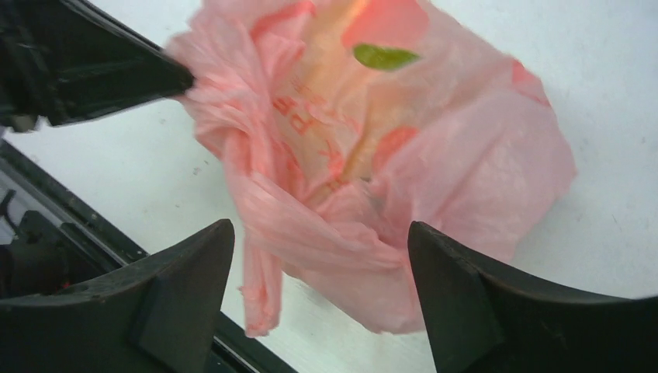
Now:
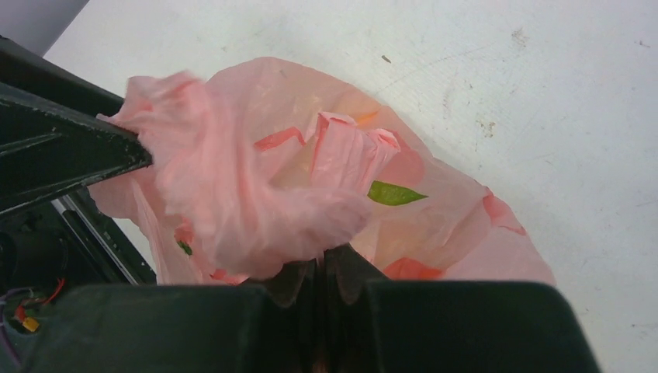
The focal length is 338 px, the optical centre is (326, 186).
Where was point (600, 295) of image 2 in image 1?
[596, 118]
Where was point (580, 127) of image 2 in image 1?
out of view
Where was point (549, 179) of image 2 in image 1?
[503, 22]
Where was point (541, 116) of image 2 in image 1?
out of view
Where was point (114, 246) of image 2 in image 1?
[109, 241]
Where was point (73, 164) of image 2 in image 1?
moved
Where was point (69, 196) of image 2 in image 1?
[63, 209]
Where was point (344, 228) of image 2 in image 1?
moved
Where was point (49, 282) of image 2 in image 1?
[55, 289]
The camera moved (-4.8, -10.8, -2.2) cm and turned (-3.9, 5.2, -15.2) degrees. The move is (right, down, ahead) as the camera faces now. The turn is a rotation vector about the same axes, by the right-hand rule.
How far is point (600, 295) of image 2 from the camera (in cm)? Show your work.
Match in image 1: (596, 118)
Lens distortion: small
Corrected for the turn = (596, 118) rotated by (3.9, -5.2, 15.2) degrees = (562, 165)
Shift in y = 165 - 295 = -130 px
Pixels from centre = 165 - 186 = -21 px
Depth = (focal length * move down - pixels from centre * move ahead) / shift = (338 * (-10.8) - (-21) * (-2.2)) / (-130) = (-3650.4 - 46.2) / (-130) = -3696.6 / (-130) = 28.4 cm
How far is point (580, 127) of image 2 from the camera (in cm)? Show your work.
Match in image 1: out of view, so can't triangulate
Depth ≈ 30.2 cm
